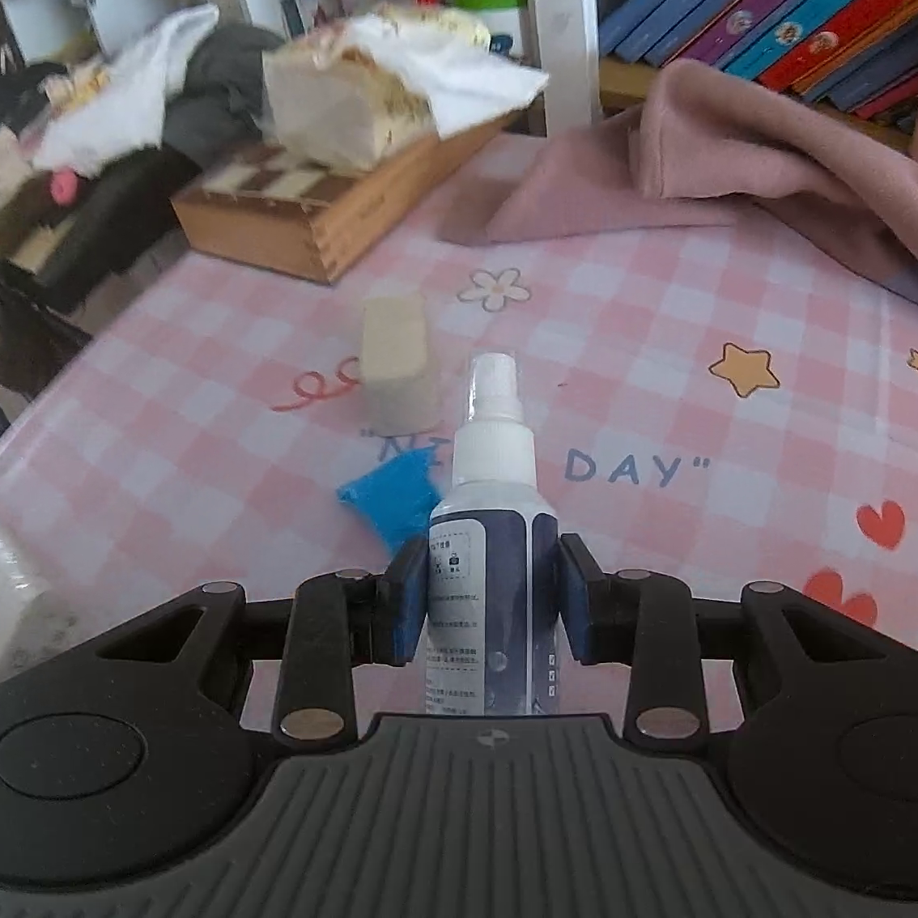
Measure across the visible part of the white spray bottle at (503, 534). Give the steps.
Actual size ≈ 2.8 cm
Edges: (429, 534), (557, 534)
Size in pixels = 557 − 429 = 128 px
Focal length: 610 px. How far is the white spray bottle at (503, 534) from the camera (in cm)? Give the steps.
Depth = focal length × actual size / size in pixels = 610 × 2.8 / 128 = 13.3 cm
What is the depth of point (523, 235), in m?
0.353
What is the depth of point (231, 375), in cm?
31.9
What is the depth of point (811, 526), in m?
0.224
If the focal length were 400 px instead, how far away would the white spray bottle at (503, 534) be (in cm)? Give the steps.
Depth = focal length × actual size / size in pixels = 400 × 2.8 / 128 = 8.8 cm
